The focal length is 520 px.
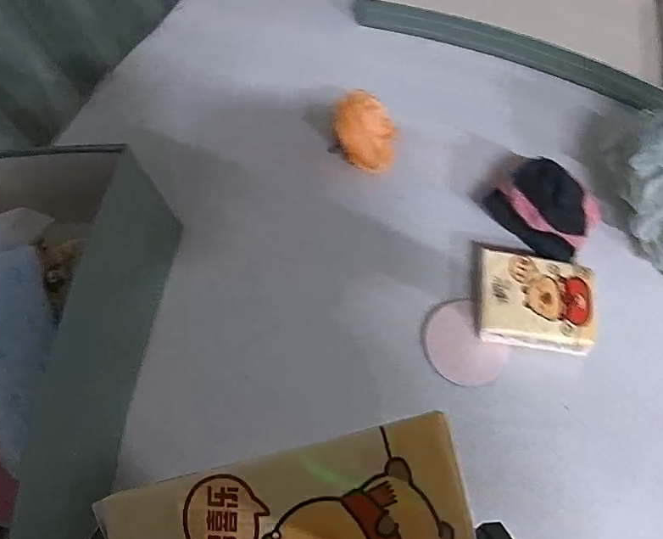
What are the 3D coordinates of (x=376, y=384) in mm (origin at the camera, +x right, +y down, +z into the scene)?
(26, 66, 297)

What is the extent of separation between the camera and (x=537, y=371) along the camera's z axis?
0.953 ft

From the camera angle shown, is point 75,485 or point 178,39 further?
point 178,39

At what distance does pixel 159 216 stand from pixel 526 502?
280 mm

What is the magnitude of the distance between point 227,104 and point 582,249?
281 millimetres

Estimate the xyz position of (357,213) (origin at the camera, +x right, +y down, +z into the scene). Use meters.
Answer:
(0.017, -0.037, 0.347)

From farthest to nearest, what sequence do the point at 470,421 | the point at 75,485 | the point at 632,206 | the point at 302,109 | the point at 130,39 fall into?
the point at 130,39 > the point at 302,109 > the point at 632,206 > the point at 470,421 > the point at 75,485

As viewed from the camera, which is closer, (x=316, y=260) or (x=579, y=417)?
(x=579, y=417)

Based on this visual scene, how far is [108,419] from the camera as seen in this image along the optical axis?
27.5 centimetres

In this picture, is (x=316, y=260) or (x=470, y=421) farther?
(x=316, y=260)

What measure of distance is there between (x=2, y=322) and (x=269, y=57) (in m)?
0.30

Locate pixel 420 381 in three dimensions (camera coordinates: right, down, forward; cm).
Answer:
(5.2, 6.4, 29.6)

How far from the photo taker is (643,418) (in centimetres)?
26.5

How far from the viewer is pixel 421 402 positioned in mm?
290

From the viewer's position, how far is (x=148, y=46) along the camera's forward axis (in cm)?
44.8

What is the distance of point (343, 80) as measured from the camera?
40.1cm

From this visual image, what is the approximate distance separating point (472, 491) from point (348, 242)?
0.17 m

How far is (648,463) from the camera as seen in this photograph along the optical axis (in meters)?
0.25

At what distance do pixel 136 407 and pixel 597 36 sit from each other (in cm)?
46.5

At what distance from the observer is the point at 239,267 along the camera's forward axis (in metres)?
0.34

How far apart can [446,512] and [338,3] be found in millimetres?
462

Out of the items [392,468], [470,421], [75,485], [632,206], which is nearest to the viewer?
[392,468]

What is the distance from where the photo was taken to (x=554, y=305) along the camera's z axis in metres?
0.29
